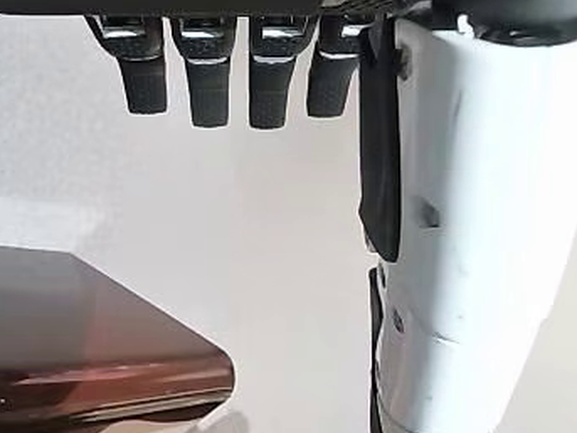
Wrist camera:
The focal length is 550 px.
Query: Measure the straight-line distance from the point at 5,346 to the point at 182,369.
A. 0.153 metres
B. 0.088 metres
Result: A. 0.153 metres
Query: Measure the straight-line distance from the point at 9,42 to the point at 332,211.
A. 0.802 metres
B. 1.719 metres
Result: A. 0.802 metres
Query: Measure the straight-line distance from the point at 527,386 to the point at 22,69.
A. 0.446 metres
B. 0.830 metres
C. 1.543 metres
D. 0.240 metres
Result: C. 1.543 metres
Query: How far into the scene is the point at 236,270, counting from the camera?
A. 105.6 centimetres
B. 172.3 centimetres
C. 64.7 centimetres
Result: A. 105.6 centimetres
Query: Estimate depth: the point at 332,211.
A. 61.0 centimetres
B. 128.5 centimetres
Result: B. 128.5 centimetres
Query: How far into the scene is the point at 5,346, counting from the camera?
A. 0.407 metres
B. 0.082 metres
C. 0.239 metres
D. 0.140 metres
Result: A. 0.407 metres
